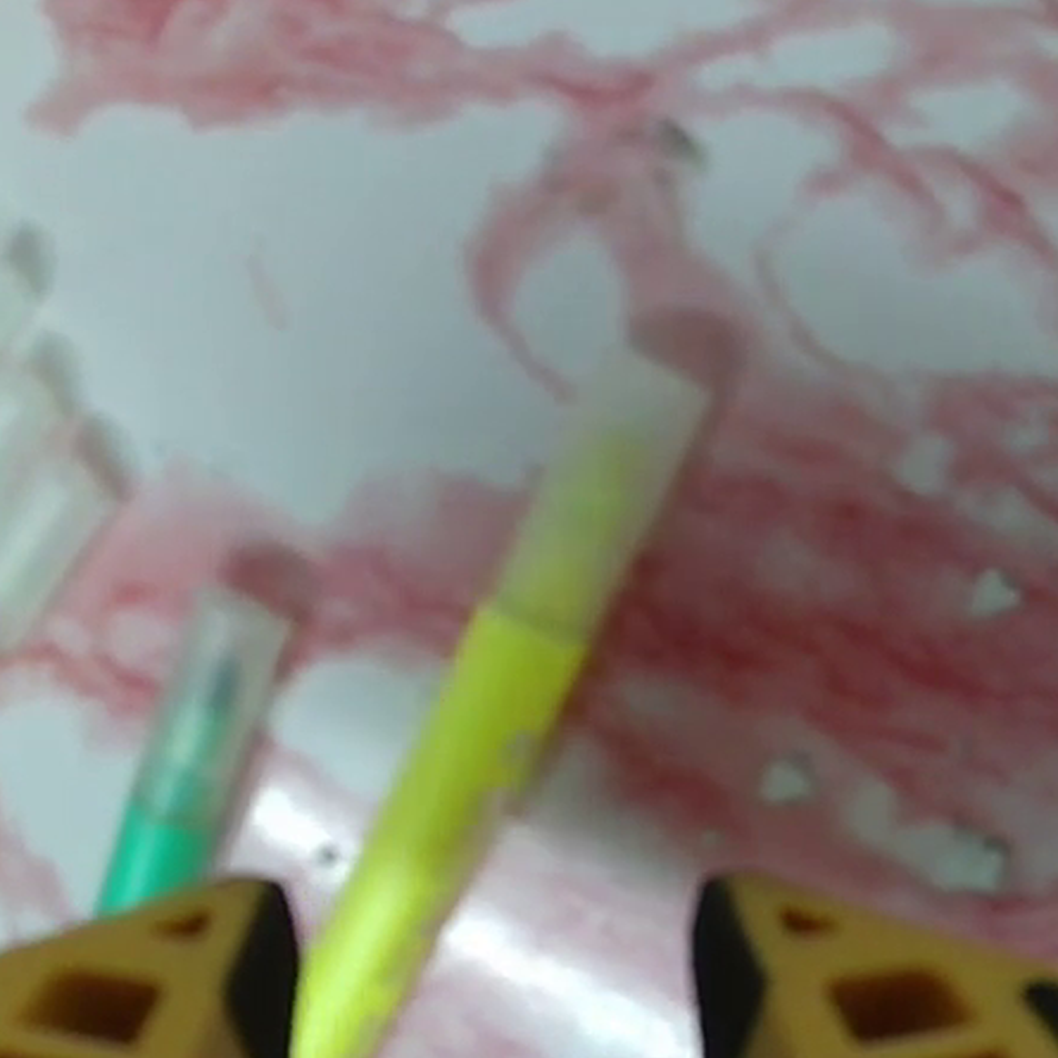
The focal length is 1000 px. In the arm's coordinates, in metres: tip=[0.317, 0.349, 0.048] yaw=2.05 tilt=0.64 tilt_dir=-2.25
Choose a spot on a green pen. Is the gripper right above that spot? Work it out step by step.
Green pen: at (196, 738)
Where the gripper would land: (606, 829)
Gap right in the picture ≈ -0.058 m
Gap up in the picture ≈ 0.011 m
Picture right, in the arm's axes = (cos(yaw), sin(yaw)) = (cos(2.05), sin(2.05)) = (-0.461, 0.887)
Picture up, in the arm's axes = (-sin(yaw), cos(yaw)) = (-0.887, -0.461)
Move = gap right × picture right + gap up × picture up = -0.058 × (-0.461, 0.887) + 0.011 × (-0.887, -0.461) = (0.017, -0.057) m
Goal = tip + move = (0.317, 0.349) + (0.017, -0.057) = (0.334, 0.292) m
Distance to move = √(0.017² + (-0.057)²) = 0.059 m
Lined up (within 0.02 m)? 0.059 ≥ 0.02, so no
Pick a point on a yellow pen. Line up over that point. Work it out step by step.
Yellow pen: at (490, 726)
Where the gripper would land: (606, 829)
Gap right in the picture ≈ -0.013 m
Gap up in the picture ≈ 0.017 m
Picture right, in the arm's axes = (cos(yaw), sin(yaw)) = (cos(2.05), sin(2.05)) = (-0.461, 0.887)
Picture up, in the arm's axes = (-sin(yaw), cos(yaw)) = (-0.887, -0.461)
Move = gap right × picture right + gap up × picture up = -0.013 × (-0.461, 0.887) + 0.017 × (-0.887, -0.461) = (-0.009, -0.019) m
Goal = tip + move = (0.317, 0.349) + (-0.009, -0.019) = (0.308, 0.330) m
Distance to move = √((-0.009)² + (-0.019)²) = 0.021 m
Lined up before moving (within 0.02 m)? 0.021 ≥ 0.02, so no
